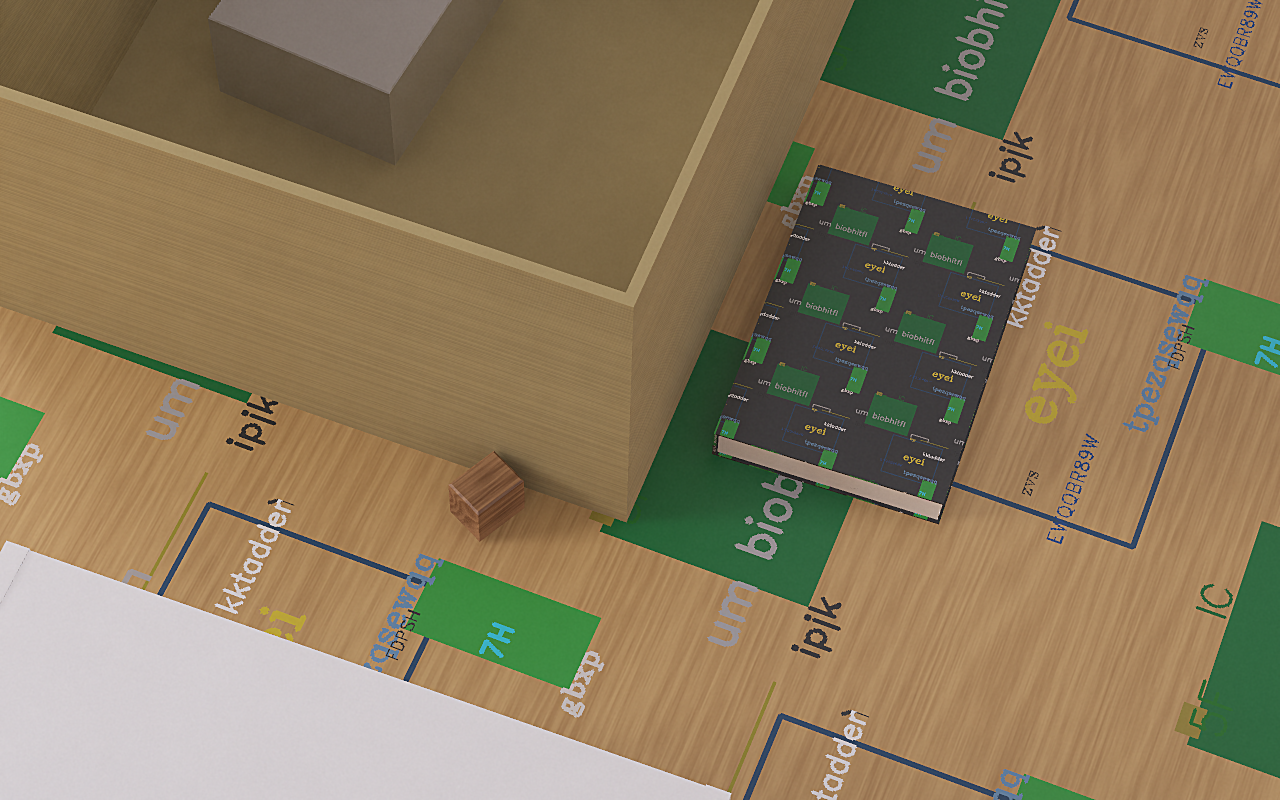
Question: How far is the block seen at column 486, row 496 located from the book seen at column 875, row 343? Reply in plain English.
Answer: They're about 0.8 ft apart.

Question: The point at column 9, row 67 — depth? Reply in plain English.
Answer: Somewhere near 5.4 ft.

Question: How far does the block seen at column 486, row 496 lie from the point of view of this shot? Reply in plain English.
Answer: About 5.4 ft from the camera.

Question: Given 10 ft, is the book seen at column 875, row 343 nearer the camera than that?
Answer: Yep.

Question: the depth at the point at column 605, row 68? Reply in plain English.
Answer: The depth is 6.0 ft.

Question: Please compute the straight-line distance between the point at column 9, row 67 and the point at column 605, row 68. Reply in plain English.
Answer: Looks like 1.2 ft.

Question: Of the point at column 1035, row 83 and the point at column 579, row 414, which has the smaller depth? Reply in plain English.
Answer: The point at column 579, row 414 is in front.

